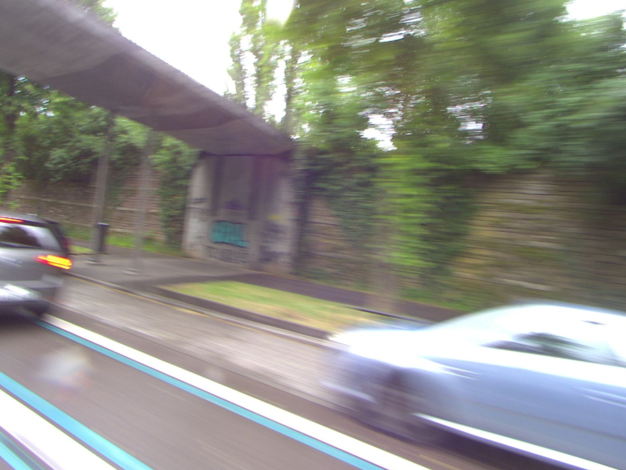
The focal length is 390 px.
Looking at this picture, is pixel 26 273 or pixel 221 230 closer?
pixel 26 273

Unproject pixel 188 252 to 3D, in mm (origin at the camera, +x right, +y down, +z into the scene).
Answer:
(-5509, 715, 16730)

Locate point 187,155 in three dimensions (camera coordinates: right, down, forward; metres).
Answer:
(-5.62, -3.39, 16.99)

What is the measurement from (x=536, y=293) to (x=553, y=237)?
153 cm

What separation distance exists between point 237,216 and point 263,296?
6814 millimetres

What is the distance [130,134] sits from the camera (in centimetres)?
1851

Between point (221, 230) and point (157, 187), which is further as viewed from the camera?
point (157, 187)

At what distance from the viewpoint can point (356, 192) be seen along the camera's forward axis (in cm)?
1362

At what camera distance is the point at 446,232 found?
12.0 m

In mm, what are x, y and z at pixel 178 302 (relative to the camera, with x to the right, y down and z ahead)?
(-2868, 1375, 8042)

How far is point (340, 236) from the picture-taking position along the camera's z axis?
44.8 ft

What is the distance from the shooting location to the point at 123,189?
20126 mm

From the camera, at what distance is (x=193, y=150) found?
58.0ft

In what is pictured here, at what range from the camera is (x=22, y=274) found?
4.59m

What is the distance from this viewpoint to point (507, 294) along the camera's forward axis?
11.0 metres

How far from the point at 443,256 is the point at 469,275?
2.87ft

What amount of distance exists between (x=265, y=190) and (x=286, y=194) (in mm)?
858

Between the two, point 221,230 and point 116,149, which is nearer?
point 221,230

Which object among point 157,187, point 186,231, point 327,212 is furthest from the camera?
point 157,187

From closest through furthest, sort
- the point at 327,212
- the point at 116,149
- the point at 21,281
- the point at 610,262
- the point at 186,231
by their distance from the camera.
the point at 21,281 → the point at 610,262 → the point at 327,212 → the point at 186,231 → the point at 116,149

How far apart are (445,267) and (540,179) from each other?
346cm

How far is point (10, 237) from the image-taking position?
19.2 feet

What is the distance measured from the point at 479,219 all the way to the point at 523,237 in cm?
123
